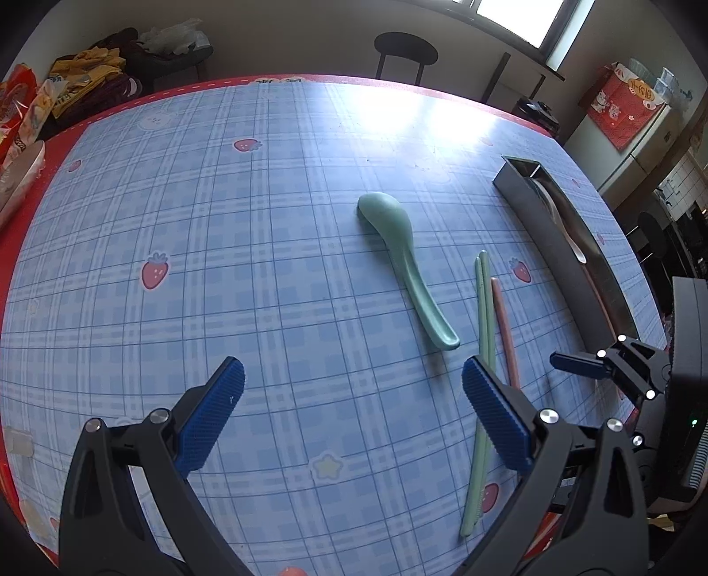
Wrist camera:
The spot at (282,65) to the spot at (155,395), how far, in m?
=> 1.178
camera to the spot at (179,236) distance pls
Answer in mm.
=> 180
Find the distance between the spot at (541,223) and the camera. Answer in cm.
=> 24.6
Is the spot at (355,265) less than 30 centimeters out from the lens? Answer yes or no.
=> Yes
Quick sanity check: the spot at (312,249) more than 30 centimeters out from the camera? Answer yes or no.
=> No
